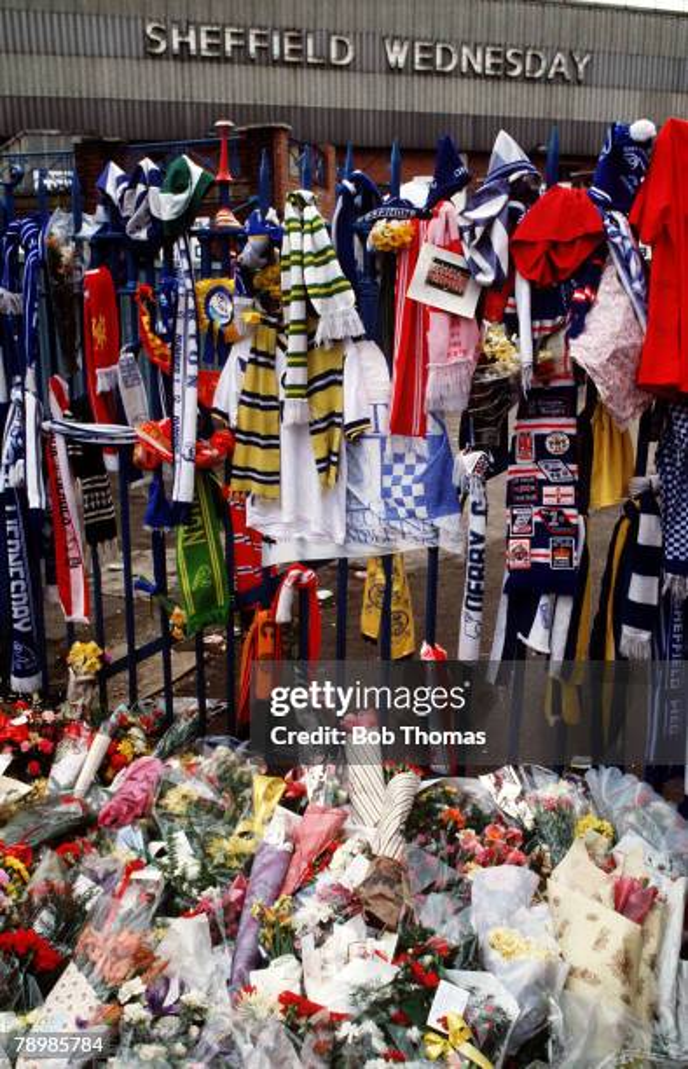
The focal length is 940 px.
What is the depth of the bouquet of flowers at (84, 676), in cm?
384.2
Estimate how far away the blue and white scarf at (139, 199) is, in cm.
337.3
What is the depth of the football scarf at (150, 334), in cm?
343.6
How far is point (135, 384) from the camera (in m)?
3.633
